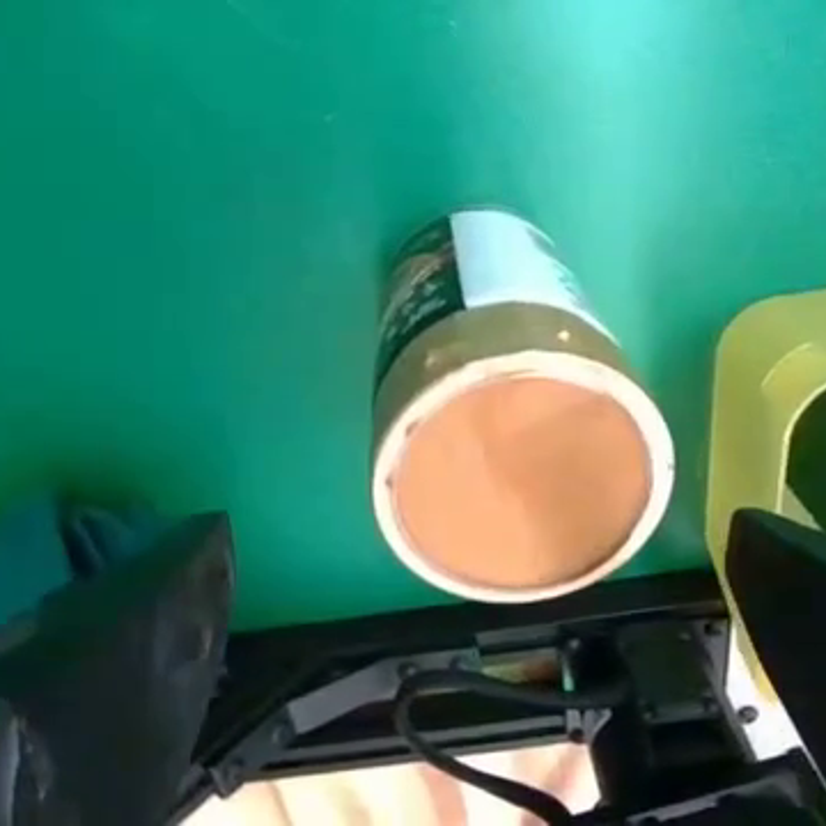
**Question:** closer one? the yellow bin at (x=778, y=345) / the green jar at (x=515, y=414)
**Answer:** green jar

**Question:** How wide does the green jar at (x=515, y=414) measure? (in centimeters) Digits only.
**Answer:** 5.3

